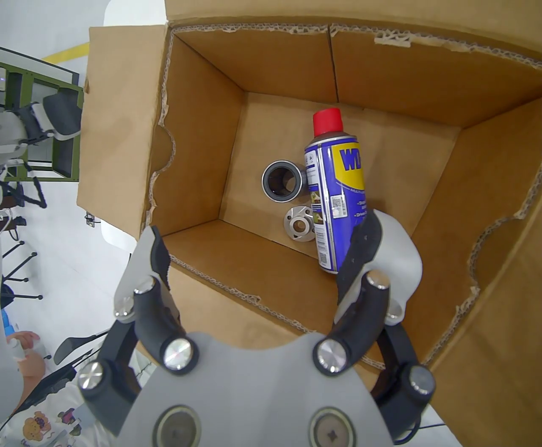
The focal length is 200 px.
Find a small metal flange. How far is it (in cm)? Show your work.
Position in the image: (300, 224)
Edges: (296, 206), (300, 242)
Size in the image = sqrt((300 - 296)**2 + (242 - 206)**2) = 36 px
Real size ~ 5.5 cm
Distance from the camera = focal length * real size / size in the image = 200 * 5.5 / 36 = 30.6 cm
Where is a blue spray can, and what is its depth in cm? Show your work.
Position in the image: (336, 199)
Edges: (309, 193), (364, 187)
Size in the image = sqrt((364 - 309)**2 + (193 - 187)**2) = 55 px
Real size ~ 6.2 cm
Distance from the camera = focal length * real size / size in the image = 200 * 6.2 / 55 = 22.5 cm
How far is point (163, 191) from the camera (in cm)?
24.5
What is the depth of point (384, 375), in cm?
6.8
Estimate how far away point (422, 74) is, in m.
0.14
